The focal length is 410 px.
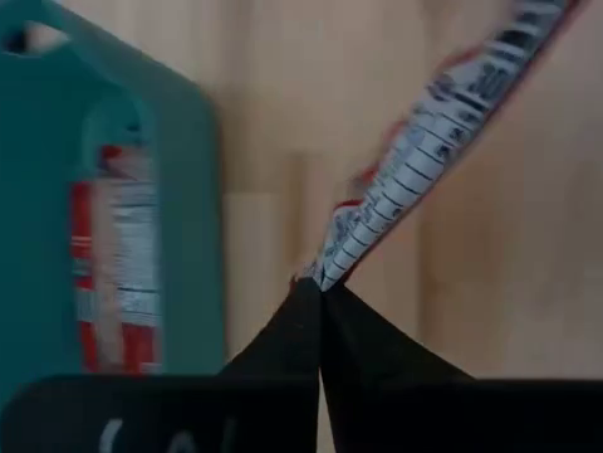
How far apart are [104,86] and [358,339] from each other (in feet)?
1.063

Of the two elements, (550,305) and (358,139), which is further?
(358,139)

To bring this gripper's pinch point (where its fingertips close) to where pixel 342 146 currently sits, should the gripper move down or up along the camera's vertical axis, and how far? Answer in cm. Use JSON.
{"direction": "up", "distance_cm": 7.0}

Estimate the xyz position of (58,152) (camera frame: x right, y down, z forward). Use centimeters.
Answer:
(-20.6, -6.2, 33.5)

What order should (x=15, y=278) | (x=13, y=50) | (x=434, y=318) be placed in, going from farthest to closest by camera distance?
(x=15, y=278) → (x=13, y=50) → (x=434, y=318)

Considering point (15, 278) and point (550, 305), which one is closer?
point (550, 305)

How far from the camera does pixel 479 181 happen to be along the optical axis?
0.221 meters

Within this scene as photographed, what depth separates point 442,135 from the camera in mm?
89

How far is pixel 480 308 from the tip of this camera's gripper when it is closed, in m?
0.148

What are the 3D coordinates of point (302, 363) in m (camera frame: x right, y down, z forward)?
(0.000, 0.021, 0.063)

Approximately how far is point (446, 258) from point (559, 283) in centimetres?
5.5

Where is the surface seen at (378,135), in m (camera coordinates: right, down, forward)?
(0.046, -0.054, 0.245)

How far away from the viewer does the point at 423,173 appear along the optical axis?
0.090 m

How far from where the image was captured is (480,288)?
0.223 meters

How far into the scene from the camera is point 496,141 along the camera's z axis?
0.216 meters

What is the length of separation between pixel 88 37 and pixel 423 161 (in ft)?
0.609

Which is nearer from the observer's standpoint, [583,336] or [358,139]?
[583,336]

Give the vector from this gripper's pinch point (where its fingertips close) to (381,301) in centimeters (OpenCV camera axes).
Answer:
(4.2, 2.5, 13.9)

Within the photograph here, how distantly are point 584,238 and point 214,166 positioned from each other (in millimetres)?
218

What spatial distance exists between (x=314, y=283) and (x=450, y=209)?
0.496 ft

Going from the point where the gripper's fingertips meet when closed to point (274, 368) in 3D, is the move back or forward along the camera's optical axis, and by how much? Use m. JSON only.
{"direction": "back", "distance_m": 0.049}

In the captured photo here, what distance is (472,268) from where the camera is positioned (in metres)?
0.225

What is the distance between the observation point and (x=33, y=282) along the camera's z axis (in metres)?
0.324

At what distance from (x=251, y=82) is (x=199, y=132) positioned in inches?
2.18

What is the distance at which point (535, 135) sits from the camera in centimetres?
20.8

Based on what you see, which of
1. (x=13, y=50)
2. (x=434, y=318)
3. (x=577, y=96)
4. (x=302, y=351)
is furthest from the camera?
(x=13, y=50)

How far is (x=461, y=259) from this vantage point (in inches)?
8.94
